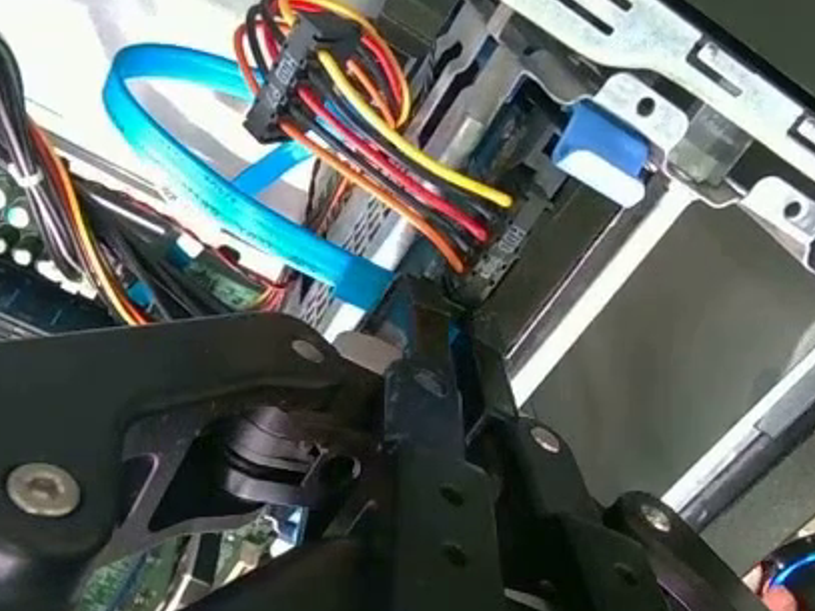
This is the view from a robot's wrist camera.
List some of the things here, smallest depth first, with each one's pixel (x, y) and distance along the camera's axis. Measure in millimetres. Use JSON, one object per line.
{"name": "silver metal bracket", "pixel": [627, 97], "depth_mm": 134}
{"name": "blue plastic latch", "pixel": [593, 149], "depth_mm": 139}
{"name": "blue flat cable", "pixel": [279, 161], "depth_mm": 231}

